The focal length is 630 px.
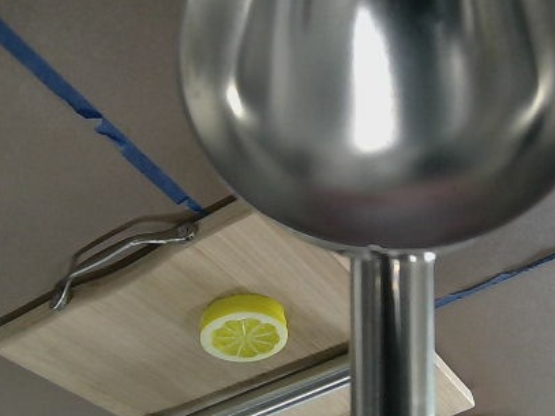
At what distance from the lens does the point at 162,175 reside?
1.211 feet

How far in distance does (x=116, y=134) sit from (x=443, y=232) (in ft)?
0.89

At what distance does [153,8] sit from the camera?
0.985 feet

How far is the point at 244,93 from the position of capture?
11.6 cm

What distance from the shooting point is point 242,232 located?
382 mm

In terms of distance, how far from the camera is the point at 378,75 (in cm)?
10.7

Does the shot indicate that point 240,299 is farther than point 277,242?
Yes

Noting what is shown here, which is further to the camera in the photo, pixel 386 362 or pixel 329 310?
pixel 329 310

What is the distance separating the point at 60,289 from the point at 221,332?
0.354 ft

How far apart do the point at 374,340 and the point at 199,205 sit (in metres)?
0.29

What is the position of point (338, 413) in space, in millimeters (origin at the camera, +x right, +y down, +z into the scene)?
(54, 181, 548)

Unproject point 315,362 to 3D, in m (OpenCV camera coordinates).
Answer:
(0.030, 0.120, 0.489)

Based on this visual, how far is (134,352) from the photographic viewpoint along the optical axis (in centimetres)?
45.9

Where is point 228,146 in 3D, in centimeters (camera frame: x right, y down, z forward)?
(-0.9, -1.1, 11.9)

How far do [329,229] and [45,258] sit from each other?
1.110 ft

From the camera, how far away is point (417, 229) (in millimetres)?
107

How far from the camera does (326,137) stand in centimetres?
11.0

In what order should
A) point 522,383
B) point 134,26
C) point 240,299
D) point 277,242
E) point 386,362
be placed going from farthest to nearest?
1. point 522,383
2. point 240,299
3. point 277,242
4. point 134,26
5. point 386,362

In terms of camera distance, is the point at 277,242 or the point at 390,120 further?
the point at 277,242

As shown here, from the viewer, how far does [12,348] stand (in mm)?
444

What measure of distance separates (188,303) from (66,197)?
4.15 inches

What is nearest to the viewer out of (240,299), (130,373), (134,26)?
(134,26)

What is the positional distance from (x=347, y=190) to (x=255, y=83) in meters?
0.03
